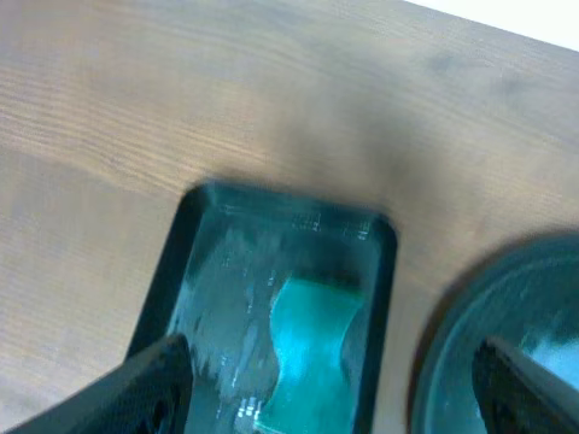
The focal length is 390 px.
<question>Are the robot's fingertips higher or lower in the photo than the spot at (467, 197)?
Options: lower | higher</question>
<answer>lower</answer>
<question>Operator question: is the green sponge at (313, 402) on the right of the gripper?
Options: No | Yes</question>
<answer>No</answer>
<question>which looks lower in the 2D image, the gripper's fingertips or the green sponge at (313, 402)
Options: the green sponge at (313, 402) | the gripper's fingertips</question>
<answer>the green sponge at (313, 402)</answer>
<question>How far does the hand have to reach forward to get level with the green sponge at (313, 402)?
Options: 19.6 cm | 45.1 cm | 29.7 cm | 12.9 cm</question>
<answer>12.9 cm</answer>
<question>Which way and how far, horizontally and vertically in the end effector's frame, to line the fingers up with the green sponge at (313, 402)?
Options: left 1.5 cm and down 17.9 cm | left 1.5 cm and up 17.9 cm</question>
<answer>left 1.5 cm and down 17.9 cm</answer>
